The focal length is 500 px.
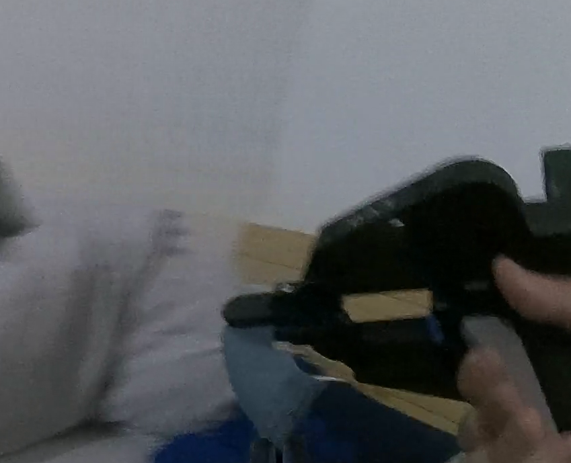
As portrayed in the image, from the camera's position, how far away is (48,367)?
0.548 meters

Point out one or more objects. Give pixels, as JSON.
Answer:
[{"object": "light blue garment", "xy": [270, 383]}]

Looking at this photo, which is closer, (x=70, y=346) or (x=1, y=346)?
(x=1, y=346)

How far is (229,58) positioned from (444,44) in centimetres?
55.5

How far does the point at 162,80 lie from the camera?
1191 millimetres

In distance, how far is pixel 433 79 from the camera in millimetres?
1117

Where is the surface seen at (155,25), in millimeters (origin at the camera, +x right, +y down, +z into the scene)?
(-318, -529, 1159)

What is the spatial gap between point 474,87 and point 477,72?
0.039 meters

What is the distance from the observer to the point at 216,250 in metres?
0.763

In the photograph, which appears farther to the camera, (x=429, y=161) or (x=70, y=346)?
(x=429, y=161)

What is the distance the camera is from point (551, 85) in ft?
2.964

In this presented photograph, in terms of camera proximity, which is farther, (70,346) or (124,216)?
(124,216)

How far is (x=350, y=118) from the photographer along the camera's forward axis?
127.1 cm

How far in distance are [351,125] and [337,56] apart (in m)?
0.235

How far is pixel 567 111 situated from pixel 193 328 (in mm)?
817

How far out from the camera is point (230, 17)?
50.78 inches

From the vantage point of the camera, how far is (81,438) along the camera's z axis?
609 mm

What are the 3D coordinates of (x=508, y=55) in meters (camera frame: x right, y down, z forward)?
(0.483, -0.409, 0.985)
